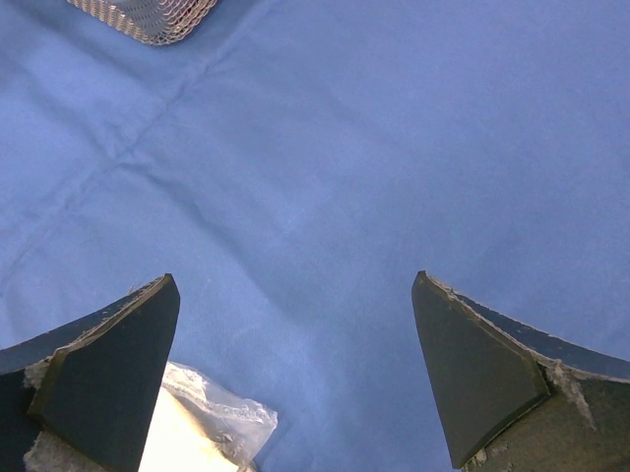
### Estimate depth: the spot at [517, 198].
a: 5 inches
b: 11 inches
c: 23 inches
b: 11 inches

### the depth at the spot at [53, 141]?
a: 13 inches
b: 32 inches
c: 20 inches
d: 8 inches
a: 13 inches

### How far away from the viewer does the spot at [215, 305] sit?
a: 7 inches
b: 11 inches
b: 11 inches

### For the spot at [502, 263] and the spot at [332, 105], whose distance to the camera is larger?
a: the spot at [502, 263]
b: the spot at [332, 105]
b: the spot at [332, 105]

### Determine whether the spot at [269, 206] is positioned farther from the camera than the spot at [430, 436].
a: Yes
b: No
a: Yes

### Not the pixel distance, the real one: how far is the spot at [430, 436] from the spot at [269, 206]?
a: 11 inches
b: 19 inches
c: 7 inches
c: 7 inches

